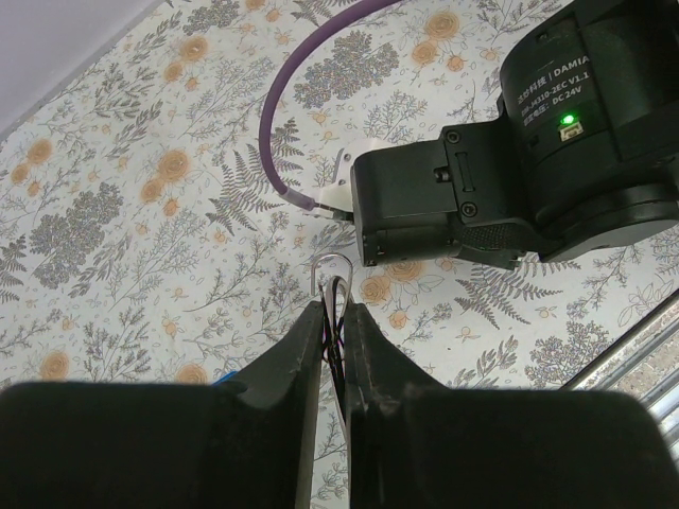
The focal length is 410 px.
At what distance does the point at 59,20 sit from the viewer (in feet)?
1.83

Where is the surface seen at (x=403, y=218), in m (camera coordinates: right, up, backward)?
(0.028, 0.019, -0.190)

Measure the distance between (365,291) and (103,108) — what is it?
0.45m

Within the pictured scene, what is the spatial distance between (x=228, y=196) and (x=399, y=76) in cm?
24.3

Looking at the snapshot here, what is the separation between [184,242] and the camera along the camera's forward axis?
1.590ft

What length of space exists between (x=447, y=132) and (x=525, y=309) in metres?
0.25

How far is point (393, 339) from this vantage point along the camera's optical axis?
0.41 metres

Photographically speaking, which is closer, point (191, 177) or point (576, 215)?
point (576, 215)

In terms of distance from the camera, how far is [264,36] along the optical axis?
0.53 m

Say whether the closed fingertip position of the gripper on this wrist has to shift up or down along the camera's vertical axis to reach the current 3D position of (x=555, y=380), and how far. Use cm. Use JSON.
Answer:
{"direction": "down", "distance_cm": 9.0}

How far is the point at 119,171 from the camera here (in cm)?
53.0

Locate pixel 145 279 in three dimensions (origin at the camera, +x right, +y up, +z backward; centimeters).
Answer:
(-23.1, -2.3, -48.4)

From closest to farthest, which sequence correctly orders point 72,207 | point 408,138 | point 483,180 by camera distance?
point 483,180, point 408,138, point 72,207

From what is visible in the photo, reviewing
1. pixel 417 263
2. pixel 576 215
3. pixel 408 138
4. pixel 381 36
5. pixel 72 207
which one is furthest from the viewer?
pixel 72 207

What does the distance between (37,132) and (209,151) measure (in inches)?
11.10

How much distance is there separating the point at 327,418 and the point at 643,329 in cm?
30.1

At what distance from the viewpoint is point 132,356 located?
1.522ft

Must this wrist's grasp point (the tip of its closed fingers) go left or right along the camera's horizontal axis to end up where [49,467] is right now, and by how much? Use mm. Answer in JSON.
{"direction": "left", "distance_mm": 18}

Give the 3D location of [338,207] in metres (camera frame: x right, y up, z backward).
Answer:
(-0.002, 0.039, -0.309)

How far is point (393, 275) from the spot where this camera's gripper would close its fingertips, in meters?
0.28

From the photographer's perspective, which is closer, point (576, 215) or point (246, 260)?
point (576, 215)

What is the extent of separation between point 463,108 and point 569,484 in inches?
18.58

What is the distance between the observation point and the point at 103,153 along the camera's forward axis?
1.783 feet

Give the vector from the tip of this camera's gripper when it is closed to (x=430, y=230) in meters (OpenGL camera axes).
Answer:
(0.048, 0.033, -0.057)

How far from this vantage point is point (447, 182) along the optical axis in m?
0.19

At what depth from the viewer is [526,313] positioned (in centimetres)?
38.7
